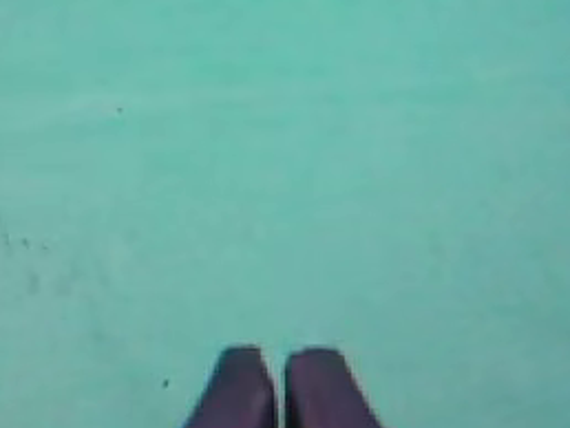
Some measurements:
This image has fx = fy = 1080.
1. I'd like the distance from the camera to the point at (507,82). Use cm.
Approximately 36.7 cm
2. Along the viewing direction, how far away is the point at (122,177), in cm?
Approximately 35.0 cm
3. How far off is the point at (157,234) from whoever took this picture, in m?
Approximately 0.328 m
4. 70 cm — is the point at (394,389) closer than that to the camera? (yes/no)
Yes
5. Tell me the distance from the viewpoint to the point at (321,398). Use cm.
Approximately 10.2 cm
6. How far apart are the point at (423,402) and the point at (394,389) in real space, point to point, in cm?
Approximately 0.8 cm
